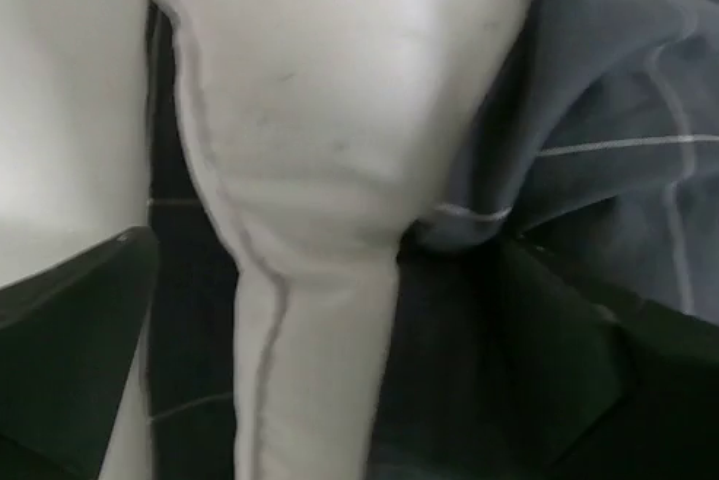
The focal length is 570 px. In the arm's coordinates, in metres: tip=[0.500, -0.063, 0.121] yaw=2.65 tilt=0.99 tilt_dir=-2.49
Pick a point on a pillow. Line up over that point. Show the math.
Pillow: at (295, 126)
Spot straight below the gripper: (316, 237)
Error right in the image: about -0.018 m
Error up in the image: about 0.028 m
Image right, in the arm's axes = (cos(yaw), sin(yaw)) = (cos(2.65), sin(2.65)) = (-0.882, 0.472)
Image up, in the arm's axes = (-sin(yaw), cos(yaw)) = (-0.472, -0.882)
Move = error right * image right + error up * image up = -0.018 * (-0.882, 0.472) + 0.028 * (-0.472, -0.882) = (0.003, -0.033) m
New position = tip + move = (0.500, -0.063) + (0.003, -0.033) = (0.503, -0.096) m
Distance to move = sqrt(0.003^2 + (-0.033)^2) = 0.033 m
Lined up to begin with (within 0.02 m)? 0.033 >= 0.02, so no
